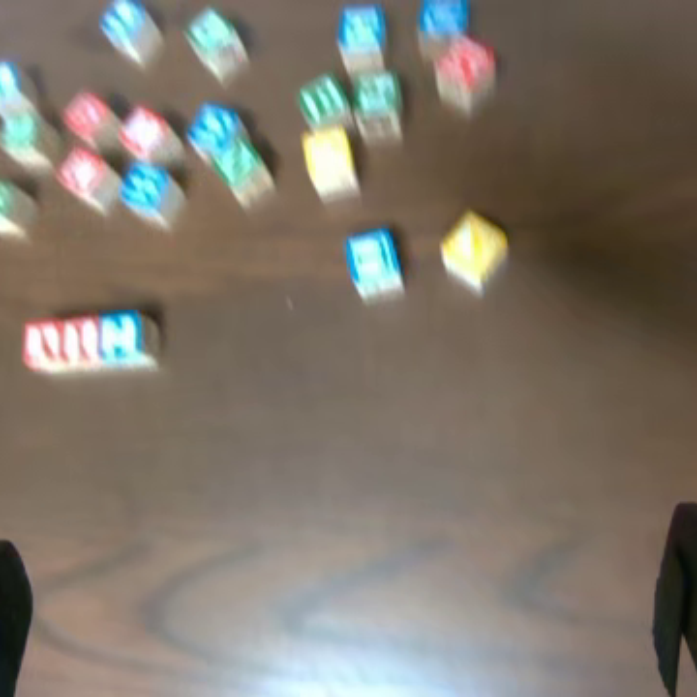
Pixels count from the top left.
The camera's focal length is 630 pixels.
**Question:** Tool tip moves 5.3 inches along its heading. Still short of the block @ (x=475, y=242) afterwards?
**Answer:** Yes.

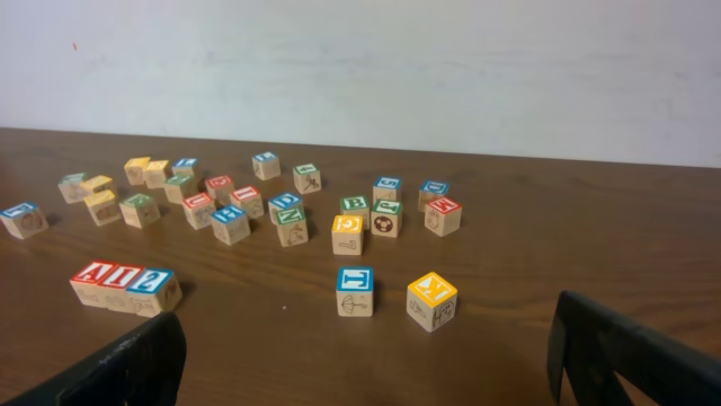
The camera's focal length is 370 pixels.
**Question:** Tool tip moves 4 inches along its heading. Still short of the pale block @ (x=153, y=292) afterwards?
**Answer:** Yes.

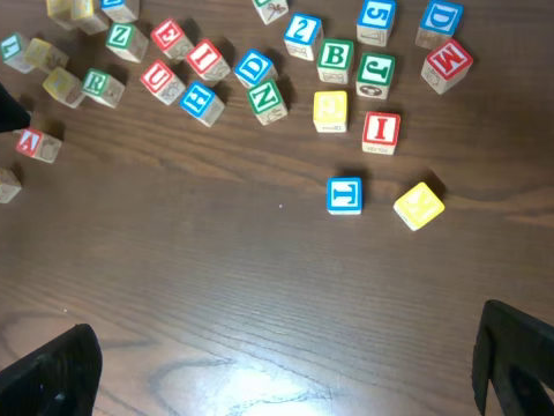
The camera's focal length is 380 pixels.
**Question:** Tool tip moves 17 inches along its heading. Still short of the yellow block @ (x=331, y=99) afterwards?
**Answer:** No.

